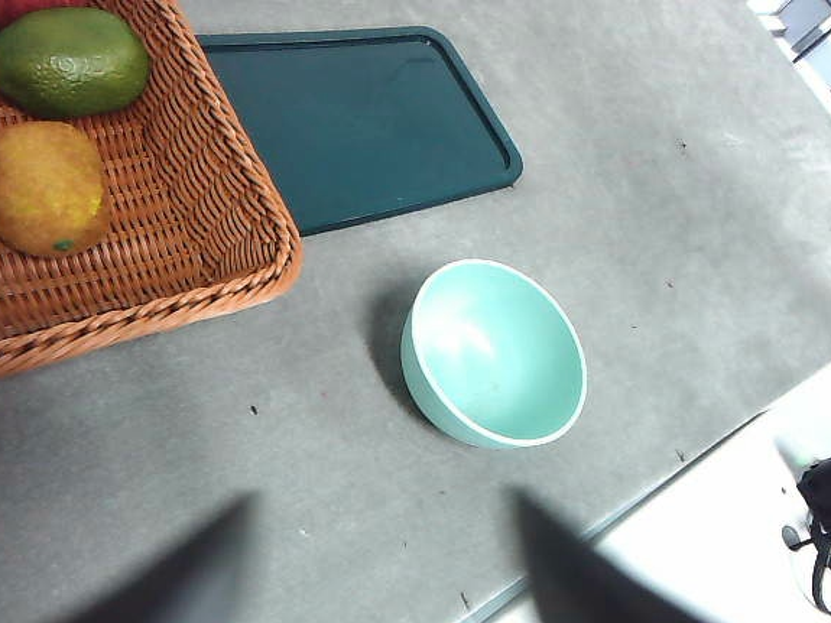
In image space, the end effector points at the golden oval fruit after moving up.
The lateral offset of the green fruit from the gripper fingertips is 165 millimetres to the left.
The approach-axis offset between the TCP and the green fruit is 266 millimetres.
In the photo, the wicker basket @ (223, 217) is found to the left of the gripper.
The separation between the fingertips and the flat dark green plate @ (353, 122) measures 418 millimetres.
